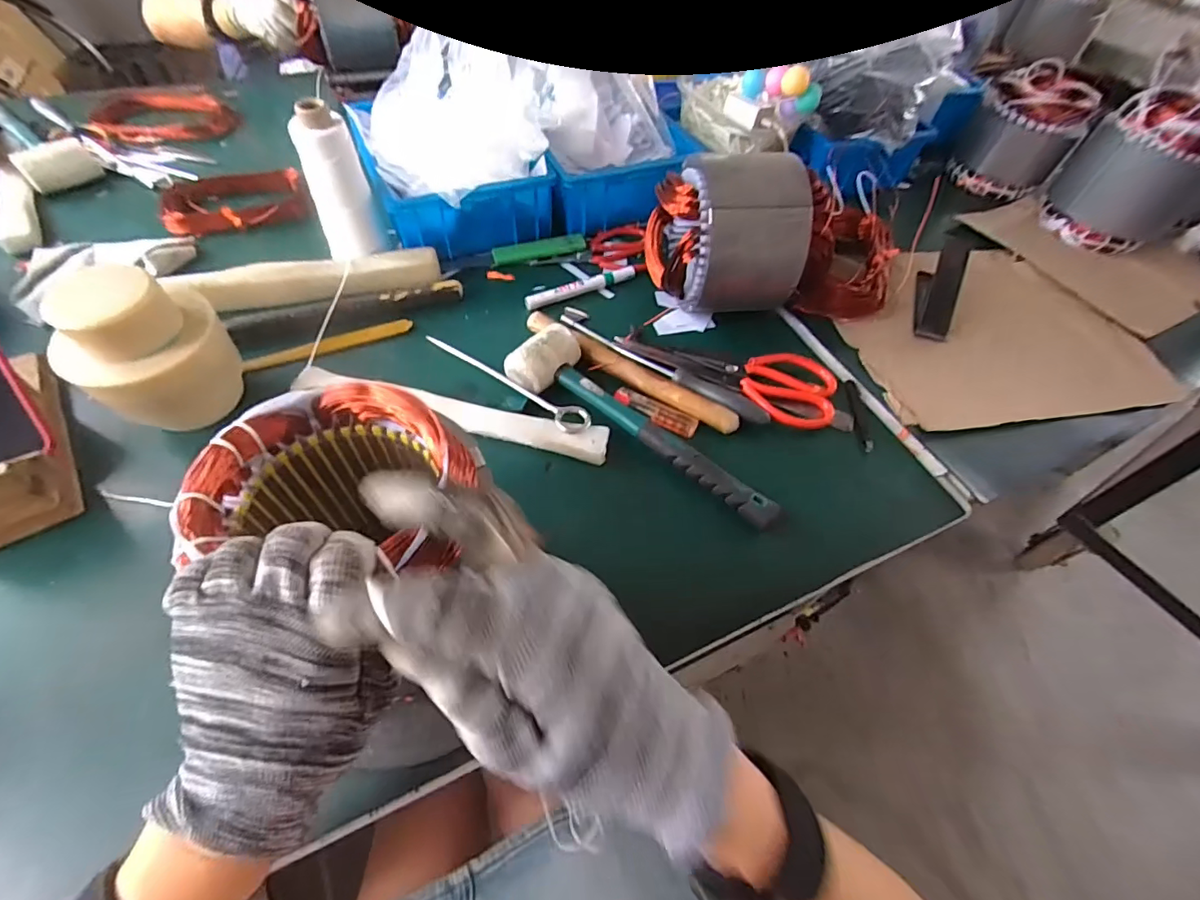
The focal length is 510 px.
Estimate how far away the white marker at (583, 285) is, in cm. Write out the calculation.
Opposite edges: (525, 305), (642, 269)
Actual size across the line of sight ≈ 14.6 cm
Size in the image = √((642 - 525)² + (305 - 269)²) = 122 px
Distance from the camera = focal length × actual size / size in the image = 510 × 14.6 / 122 = 61.0 cm
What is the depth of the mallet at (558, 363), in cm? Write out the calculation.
Opposite edges: (524, 340), (774, 522)
Actual size across the line of sight ≈ 28.8 cm
Size in the image = √((774 - 524)² + (522 - 340)²) = 309 px
Distance from the camera = focal length × actual size / size in the image = 510 × 28.8 / 309 = 47.5 cm
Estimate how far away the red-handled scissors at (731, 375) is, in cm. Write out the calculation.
Opposite edges: (615, 346), (832, 374)
Actual size across the line of sight ≈ 23.1 cm
Size in the image = √((832 - 615)² + (374 - 346)²) = 219 px
Distance from the camera = focal length × actual size / size in the image = 510 × 23.1 / 219 = 53.8 cm
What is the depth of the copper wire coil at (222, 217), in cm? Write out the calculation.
Opposite edges: (159, 214), (307, 192)
Actual size across the line of sight ≈ 19.7 cm
Size in the image = √((307 - 159)² + (214 - 192)²) = 150 px
Distance from the camera = focal length × actual size / size in the image = 510 × 19.7 / 150 = 67.0 cm
